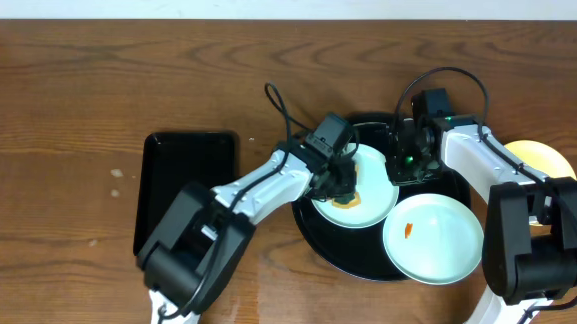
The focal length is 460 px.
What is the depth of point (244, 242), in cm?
48.4
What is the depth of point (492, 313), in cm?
58.0
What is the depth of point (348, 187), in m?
0.810
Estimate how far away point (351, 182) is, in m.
0.809
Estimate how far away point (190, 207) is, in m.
0.490
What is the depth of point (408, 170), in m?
0.835
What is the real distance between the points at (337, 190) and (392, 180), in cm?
10.8
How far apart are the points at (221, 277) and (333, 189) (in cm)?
36.2
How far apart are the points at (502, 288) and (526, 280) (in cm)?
2.6
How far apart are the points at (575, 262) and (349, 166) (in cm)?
39.9
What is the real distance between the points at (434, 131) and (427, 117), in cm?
6.4
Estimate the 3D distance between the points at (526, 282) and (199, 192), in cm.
36.6
